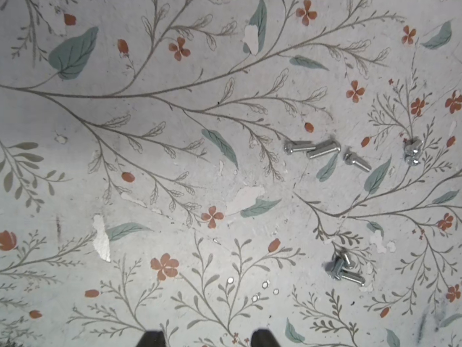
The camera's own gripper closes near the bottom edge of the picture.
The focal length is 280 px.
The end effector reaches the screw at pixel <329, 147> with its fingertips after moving 8.2 centimeters right, 2.0 centimeters up and 12.8 centimeters forward.
